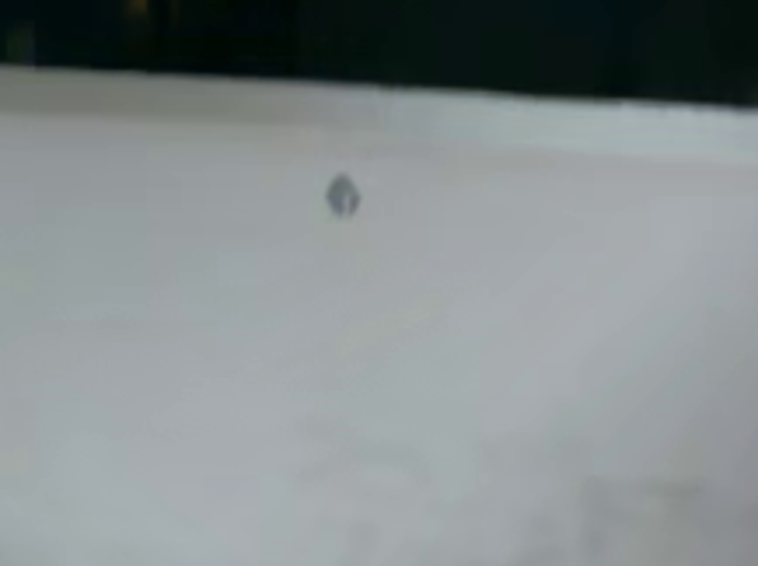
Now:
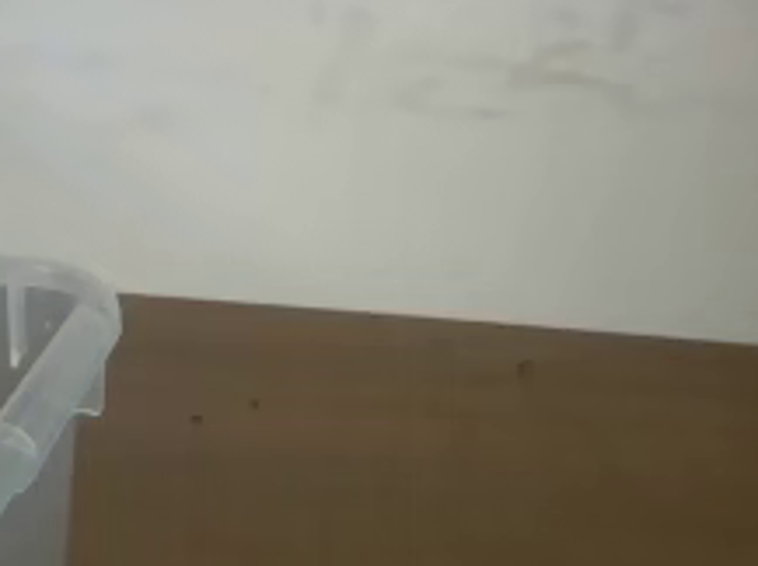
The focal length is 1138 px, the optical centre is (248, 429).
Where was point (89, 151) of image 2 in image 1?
out of view
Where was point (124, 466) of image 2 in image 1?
out of view
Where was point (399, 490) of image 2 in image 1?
out of view
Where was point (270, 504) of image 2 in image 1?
out of view
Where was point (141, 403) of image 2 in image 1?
out of view
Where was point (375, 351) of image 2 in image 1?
out of view
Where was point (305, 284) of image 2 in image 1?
out of view
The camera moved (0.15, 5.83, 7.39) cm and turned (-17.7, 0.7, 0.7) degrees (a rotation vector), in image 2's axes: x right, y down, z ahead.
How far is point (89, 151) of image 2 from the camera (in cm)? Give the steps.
Match in image 1: out of view, so can't triangulate
Depth ~ 59.8 cm
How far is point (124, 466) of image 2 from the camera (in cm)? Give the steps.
Match in image 1: out of view, so can't triangulate
Depth ~ 47.2 cm
